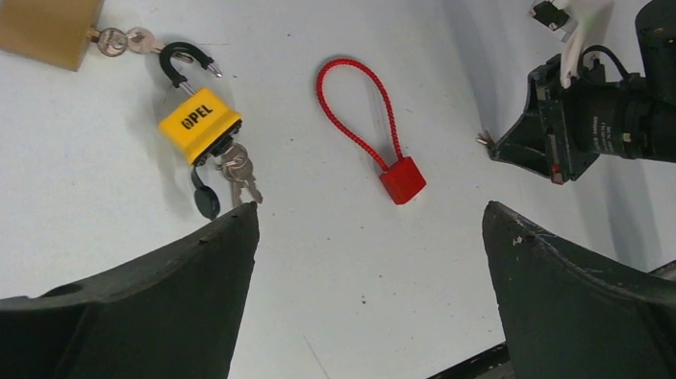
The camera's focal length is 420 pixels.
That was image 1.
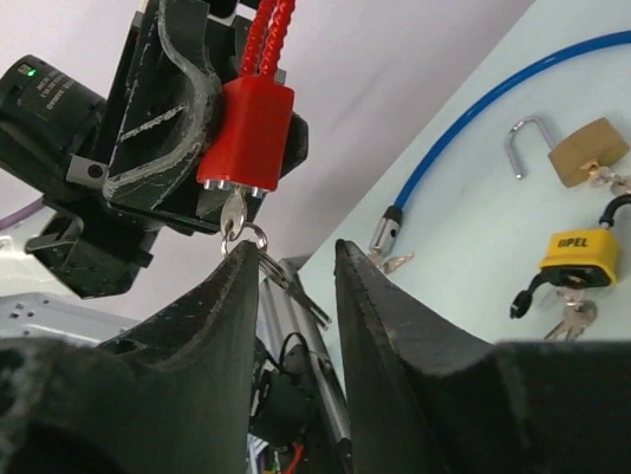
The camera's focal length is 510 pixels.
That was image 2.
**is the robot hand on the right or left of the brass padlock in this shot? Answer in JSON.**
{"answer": "left"}

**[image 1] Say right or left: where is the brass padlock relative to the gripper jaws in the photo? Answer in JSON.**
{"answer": "left"}

